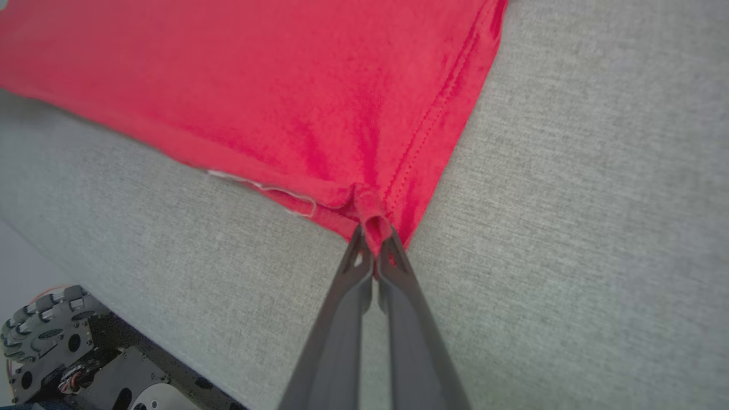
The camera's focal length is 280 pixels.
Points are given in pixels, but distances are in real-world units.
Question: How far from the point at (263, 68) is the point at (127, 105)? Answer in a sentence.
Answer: In the real scene, the point at (127, 105) and the point at (263, 68) are separated by 89mm, point to point.

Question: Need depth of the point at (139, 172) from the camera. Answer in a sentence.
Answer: From where the picture was taken, the point at (139, 172) is about 163mm away.

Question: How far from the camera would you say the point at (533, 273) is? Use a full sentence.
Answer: The camera's distance to the point at (533, 273) comes out to 107mm.

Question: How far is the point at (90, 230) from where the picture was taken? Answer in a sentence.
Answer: Looking through the camera, the point at (90, 230) is about 174mm away.

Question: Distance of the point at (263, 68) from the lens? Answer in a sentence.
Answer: The point at (263, 68) has a depth from the camera of 145mm.

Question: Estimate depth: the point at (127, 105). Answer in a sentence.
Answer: In camera coordinates, the point at (127, 105) has a depth of 160mm.

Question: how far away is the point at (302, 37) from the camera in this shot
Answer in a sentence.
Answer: In this image, the depth of the point at (302, 37) is roughly 143mm.

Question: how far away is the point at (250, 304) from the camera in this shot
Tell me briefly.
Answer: The point at (250, 304) sits 136mm from the camera.

